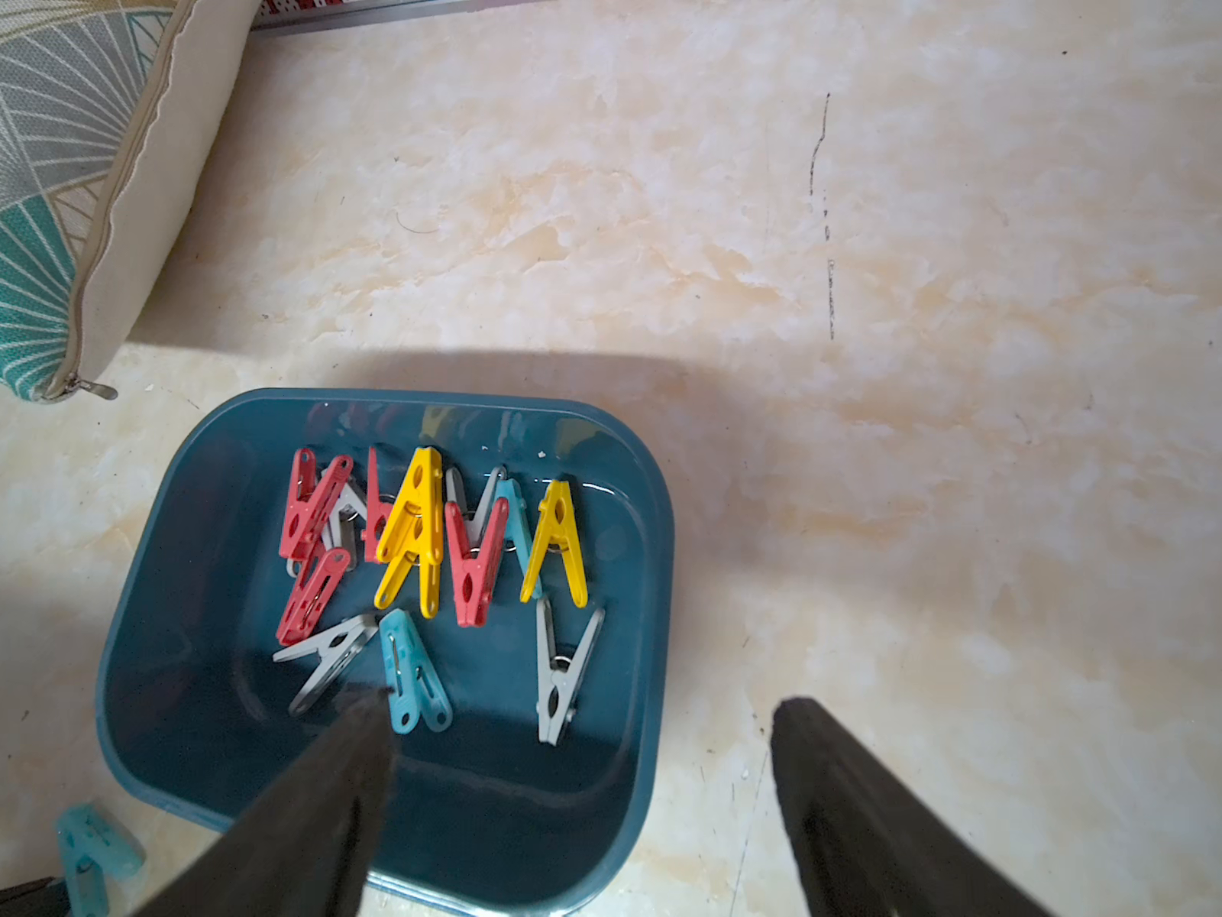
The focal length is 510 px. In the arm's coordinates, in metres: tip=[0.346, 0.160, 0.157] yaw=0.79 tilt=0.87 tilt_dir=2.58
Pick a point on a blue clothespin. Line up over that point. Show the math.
Blue clothespin: pixel (98, 851)
Where the gripper would land: (634, 715)
Gap right in the image ≈ -0.290 m
Gap up in the image ≈ -0.071 m
Image right, in the arm's axes = (cos(yaw), sin(yaw)) = (cos(0.79), sin(0.79)) = (0.704, 0.710)
Image up, in the arm's axes = (-sin(yaw), cos(yaw)) = (-0.710, 0.704)
Move = gap right × image right + gap up × image up = -0.290 × (0.704, 0.710) + (-0.071) × (-0.710, 0.704) = (-0.154, -0.256) m
New position = tip + move = (0.346, 0.160) + (-0.154, -0.256) = (0.192, -0.096) m
Distance to move = √((-0.154)² + (-0.256)²) = 0.299 m
Already lined up (within 0.02 m)? 0.299 ≥ 0.02, so no
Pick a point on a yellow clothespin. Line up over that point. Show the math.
Yellow clothespin: pixel (557, 529)
Where the gripper would land: (634, 715)
Gap right in the image ≈ -0.041 m
Gap up in the image ≈ 0.069 m
Image right, in the arm's axes = (cos(yaw), sin(yaw)) = (cos(0.79), sin(0.79)) = (0.704, 0.710)
Image up, in the arm's axes = (-sin(yaw), cos(yaw)) = (-0.710, 0.704)
Move = gap right × image right + gap up × image up = -0.041 × (0.704, 0.710) + 0.069 × (-0.710, 0.704) = (-0.078, 0.019) m
New position = tip + move = (0.346, 0.160) + (-0.078, 0.019) = (0.268, 0.179) m
Distance to move = √((-0.078)² + 0.019²) = 0.080 m
Already lined up (within 0.02 m)? 0.080 ≥ 0.02, so no
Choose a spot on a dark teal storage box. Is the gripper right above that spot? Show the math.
Dark teal storage box: pixel (516, 819)
Where the gripper would land: (634, 715)
Gap right in the image ≈ -0.059 m
Gap up in the image ≈ -0.041 m
Image right, in the arm's axes = (cos(yaw), sin(yaw)) = (cos(0.79), sin(0.79)) = (0.704, 0.710)
Image up, in the arm's axes = (-sin(yaw), cos(yaw)) = (-0.710, 0.704)
Move = gap right × image right + gap up × image up = -0.059 × (0.704, 0.710) + (-0.041) × (-0.710, 0.704) = (-0.012, -0.071) m
New position = tip + move = (0.346, 0.160) + (-0.012, -0.071) = (0.334, 0.089) m
Distance to move = √((-0.012)² + (-0.071)²) = 0.072 m
Lined up (within 0.02 m)? 0.072 ≥ 0.02, so no
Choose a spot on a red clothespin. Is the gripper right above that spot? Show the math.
Red clothespin: pixel (322, 571)
Where the gripper would land: (634, 715)
Gap right in the image ≈ -0.166 m
Gap up in the image ≈ 0.057 m
Image right, in the arm's axes = (cos(yaw), sin(yaw)) = (cos(0.79), sin(0.79)) = (0.704, 0.710)
Image up, in the arm's axes = (-sin(yaw), cos(yaw)) = (-0.710, 0.704)
Move = gap right × image right + gap up × image up = -0.166 × (0.704, 0.710) + 0.057 × (-0.710, 0.704) = (-0.157, -0.078) m
New position = tip + move = (0.346, 0.160) + (-0.157, -0.078) = (0.189, 0.082) m
Distance to move = √((-0.157)² + (-0.078)²) = 0.175 m
Lined up (within 0.02 m)? 0.175 ≥ 0.02, so no
